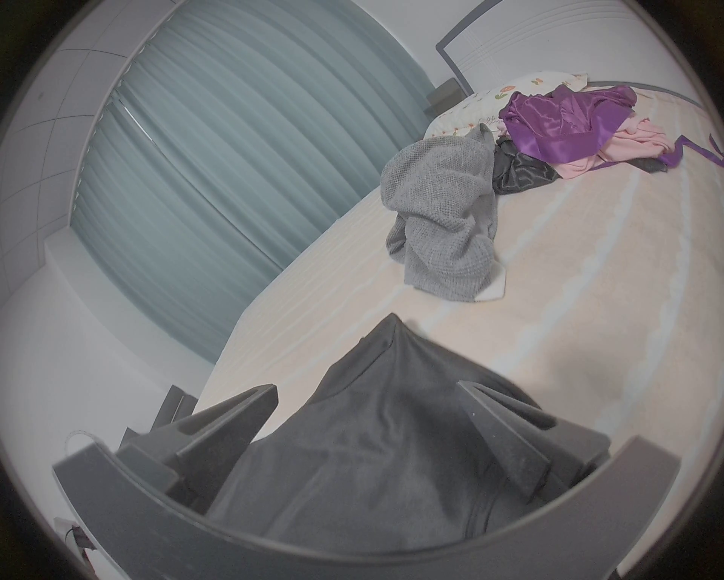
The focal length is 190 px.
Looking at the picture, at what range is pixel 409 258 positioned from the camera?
0.685 ft

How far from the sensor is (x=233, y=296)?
1499 mm

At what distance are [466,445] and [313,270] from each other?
584mm

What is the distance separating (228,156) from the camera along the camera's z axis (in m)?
0.963

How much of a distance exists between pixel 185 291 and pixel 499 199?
7.107 ft

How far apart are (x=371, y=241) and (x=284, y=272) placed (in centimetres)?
77.4

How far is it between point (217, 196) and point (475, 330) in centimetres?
159.3

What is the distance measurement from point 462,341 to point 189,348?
8.753ft

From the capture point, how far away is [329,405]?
0.173 metres

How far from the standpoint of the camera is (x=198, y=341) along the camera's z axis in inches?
67.99

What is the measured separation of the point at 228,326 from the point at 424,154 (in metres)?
2.071

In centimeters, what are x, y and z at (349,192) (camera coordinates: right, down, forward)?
(-7.7, -65.2, 121.5)

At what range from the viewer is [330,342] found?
0.274 metres

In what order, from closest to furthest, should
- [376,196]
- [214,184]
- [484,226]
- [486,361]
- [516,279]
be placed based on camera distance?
[486,361] < [516,279] < [484,226] < [376,196] < [214,184]

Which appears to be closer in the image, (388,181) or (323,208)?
(388,181)

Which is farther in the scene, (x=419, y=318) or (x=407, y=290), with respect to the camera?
(x=407, y=290)

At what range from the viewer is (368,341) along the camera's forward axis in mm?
187

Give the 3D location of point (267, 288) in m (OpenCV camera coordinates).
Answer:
(-0.569, -0.014, 1.109)

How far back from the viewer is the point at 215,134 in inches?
34.21

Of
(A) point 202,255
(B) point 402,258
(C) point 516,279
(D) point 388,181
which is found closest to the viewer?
(C) point 516,279

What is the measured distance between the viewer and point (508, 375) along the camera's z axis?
0.344 ft

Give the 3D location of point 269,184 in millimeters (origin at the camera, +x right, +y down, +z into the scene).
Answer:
(-603, -697, 1111)

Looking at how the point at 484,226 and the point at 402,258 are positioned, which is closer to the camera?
the point at 484,226
